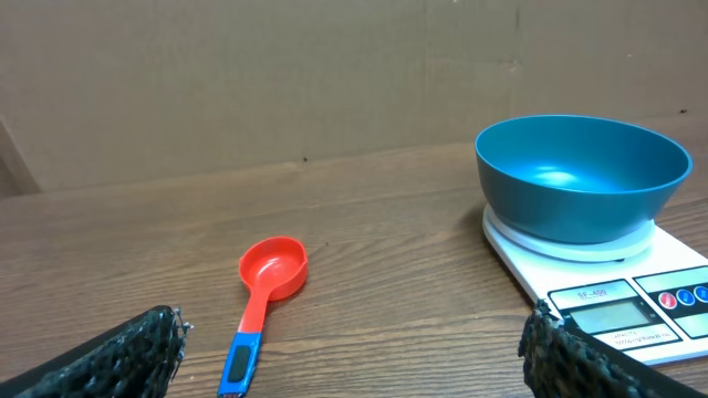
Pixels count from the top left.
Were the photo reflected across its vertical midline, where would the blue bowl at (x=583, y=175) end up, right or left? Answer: left
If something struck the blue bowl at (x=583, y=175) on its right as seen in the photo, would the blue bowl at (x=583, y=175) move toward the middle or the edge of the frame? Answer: the middle
